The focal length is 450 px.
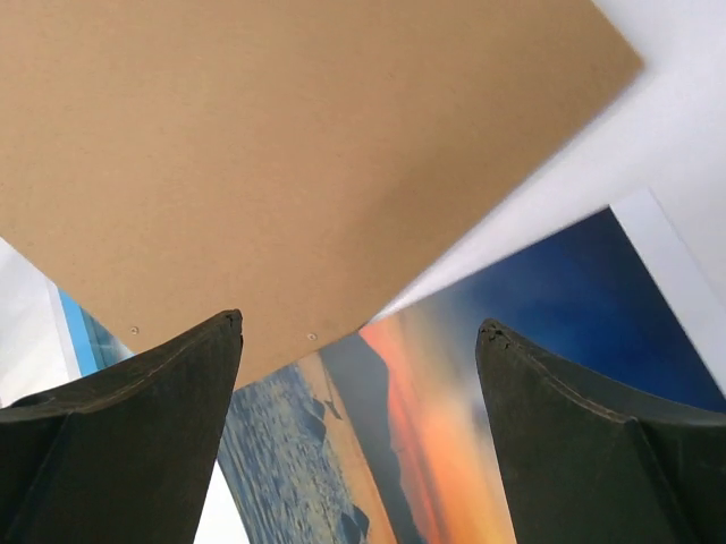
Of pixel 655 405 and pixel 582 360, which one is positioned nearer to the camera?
pixel 655 405

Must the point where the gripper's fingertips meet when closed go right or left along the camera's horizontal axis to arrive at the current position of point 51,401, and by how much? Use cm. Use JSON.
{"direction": "left", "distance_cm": 5.0}

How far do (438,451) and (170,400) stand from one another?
0.158 meters

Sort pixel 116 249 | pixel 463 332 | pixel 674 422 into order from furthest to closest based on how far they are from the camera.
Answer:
pixel 116 249 > pixel 463 332 > pixel 674 422

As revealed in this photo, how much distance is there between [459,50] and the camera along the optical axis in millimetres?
210

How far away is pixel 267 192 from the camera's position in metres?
0.238

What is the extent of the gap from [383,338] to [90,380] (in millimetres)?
163

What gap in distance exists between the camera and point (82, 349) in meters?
0.335

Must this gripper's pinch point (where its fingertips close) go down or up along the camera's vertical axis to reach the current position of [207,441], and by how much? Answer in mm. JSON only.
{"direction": "down", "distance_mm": 28}

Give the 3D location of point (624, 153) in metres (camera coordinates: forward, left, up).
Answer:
(0.192, -0.113, 0.052)

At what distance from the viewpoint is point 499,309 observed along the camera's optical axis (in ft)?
0.692

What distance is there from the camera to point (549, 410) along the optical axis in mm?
90

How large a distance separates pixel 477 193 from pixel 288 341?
13.2 cm

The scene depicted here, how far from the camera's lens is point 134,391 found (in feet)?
0.271

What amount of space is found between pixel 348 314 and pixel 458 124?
0.374 ft

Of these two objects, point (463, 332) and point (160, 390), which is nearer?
point (160, 390)

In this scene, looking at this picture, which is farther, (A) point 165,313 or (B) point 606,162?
(A) point 165,313

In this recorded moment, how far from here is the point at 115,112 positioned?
23.7cm

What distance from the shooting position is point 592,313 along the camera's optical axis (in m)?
0.194

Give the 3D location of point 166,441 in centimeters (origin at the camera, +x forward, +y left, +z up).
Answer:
(9.5, 4.3, -3.7)

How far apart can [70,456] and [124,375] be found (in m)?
0.028

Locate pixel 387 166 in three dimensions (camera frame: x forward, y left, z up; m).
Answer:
(0.225, -0.011, 0.053)

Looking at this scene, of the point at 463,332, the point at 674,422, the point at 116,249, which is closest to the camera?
the point at 674,422

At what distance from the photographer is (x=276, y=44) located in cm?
22.3

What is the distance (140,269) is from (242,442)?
12.2cm

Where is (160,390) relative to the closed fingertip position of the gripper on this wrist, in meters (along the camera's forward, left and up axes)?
(-0.057, 0.040, -0.007)

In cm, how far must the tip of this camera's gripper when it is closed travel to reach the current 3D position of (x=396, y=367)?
9.1
